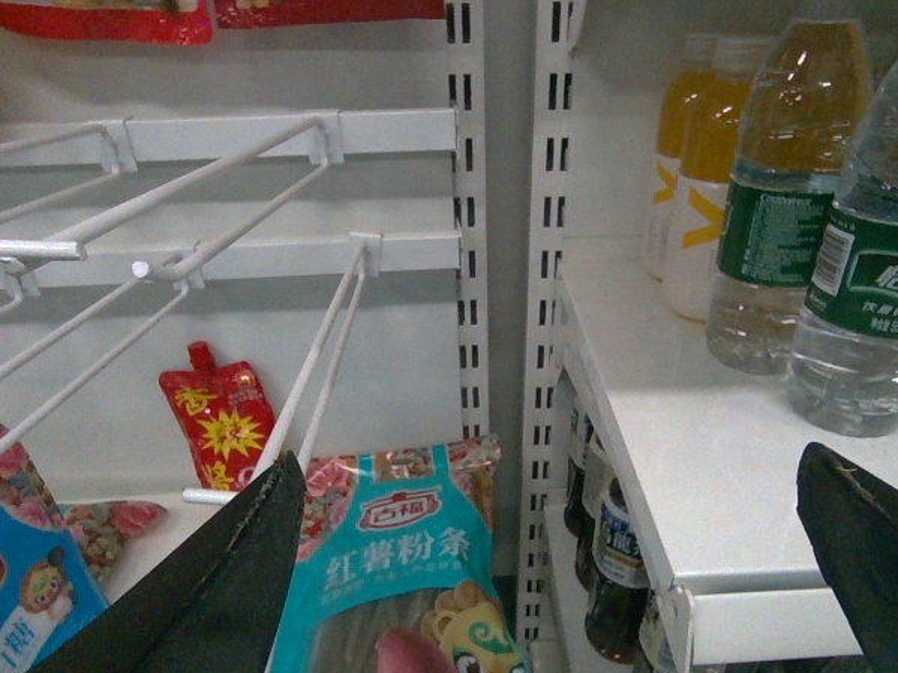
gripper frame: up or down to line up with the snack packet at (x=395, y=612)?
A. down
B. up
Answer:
A. down
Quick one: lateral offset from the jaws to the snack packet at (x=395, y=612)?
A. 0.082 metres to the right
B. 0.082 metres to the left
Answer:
B. 0.082 metres to the left
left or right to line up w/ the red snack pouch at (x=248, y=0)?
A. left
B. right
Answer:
A. left
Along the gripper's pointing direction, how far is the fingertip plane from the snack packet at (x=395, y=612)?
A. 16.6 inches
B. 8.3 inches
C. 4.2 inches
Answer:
B. 8.3 inches
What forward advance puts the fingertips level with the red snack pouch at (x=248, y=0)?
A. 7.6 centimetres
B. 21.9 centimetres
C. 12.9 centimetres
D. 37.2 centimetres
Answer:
D. 37.2 centimetres
